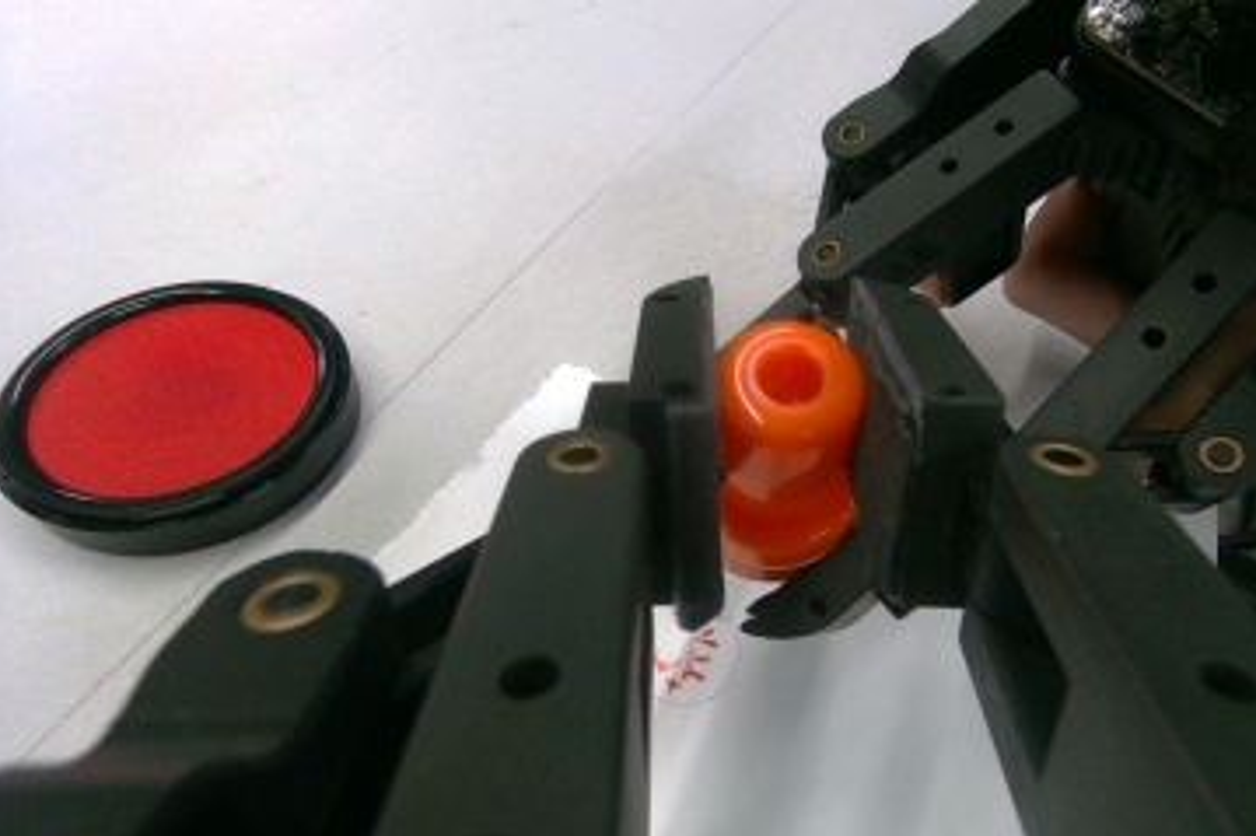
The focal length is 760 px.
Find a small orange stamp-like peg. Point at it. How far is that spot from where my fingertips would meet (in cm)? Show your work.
Where the fingertips would meet: pixel (761, 387), depth ≈ 10.8 cm
Small orange stamp-like peg: pixel (792, 393), depth ≈ 10.3 cm
Forward = object depth − fingertip depth = 10.3 − 10.8 = -0.5 cm
Right of the fingertips ≈ 0.4 cm
Down from the fingertips ≈ 0.1 cm
Distance = √(forward² + right² + down²) = √((-0.5)² + 0.4² + 0.1²) = 0.6 cm
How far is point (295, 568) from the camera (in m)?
0.063
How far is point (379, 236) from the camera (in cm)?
22.0
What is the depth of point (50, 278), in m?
0.195
